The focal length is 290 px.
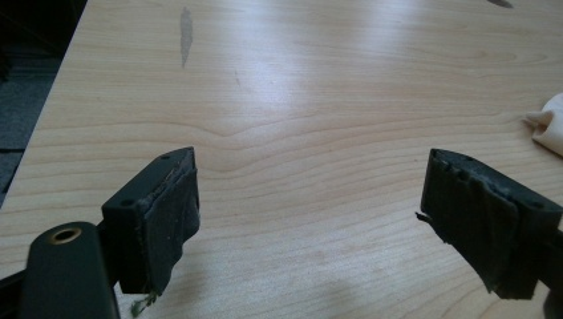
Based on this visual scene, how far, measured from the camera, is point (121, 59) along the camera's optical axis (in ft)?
0.607

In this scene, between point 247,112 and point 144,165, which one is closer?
point 144,165

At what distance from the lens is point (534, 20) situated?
41.9cm

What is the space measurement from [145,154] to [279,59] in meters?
0.127

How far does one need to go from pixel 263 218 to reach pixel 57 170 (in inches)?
3.66

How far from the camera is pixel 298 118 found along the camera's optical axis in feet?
0.586

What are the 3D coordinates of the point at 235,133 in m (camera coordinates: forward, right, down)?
(0.160, -0.026, -0.015)

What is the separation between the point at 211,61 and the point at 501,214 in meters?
0.187

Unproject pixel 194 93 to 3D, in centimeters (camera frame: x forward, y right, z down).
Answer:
(17.6, -5.3, -4.0)

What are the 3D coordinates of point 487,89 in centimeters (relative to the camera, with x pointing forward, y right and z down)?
(25.0, 18.1, -6.1)

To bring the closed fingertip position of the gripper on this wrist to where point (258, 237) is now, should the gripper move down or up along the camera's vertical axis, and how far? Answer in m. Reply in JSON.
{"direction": "down", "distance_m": 0.026}

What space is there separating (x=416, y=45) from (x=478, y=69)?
0.204ft

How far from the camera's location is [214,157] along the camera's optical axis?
14.7 cm

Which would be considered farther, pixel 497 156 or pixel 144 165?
pixel 497 156

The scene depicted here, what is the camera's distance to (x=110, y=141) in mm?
141

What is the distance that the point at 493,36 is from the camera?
34.2cm

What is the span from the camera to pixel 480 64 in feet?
0.930

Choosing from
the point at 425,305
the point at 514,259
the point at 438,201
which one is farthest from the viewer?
the point at 425,305

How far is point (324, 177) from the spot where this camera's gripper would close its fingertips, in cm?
4.0

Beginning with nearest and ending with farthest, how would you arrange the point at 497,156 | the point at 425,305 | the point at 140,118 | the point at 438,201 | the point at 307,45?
the point at 438,201 → the point at 425,305 → the point at 140,118 → the point at 497,156 → the point at 307,45

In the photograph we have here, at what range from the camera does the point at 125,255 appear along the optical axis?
6.4 cm

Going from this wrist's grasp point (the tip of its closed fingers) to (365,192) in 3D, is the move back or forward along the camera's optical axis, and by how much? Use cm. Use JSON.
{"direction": "forward", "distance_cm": 3.7}

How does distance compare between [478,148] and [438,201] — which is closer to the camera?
[438,201]

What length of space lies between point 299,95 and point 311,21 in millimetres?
120

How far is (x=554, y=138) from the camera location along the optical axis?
0.644ft

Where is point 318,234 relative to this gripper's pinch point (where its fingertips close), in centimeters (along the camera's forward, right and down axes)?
(1.6, 0.7, 2.6)

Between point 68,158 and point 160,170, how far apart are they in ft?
0.276
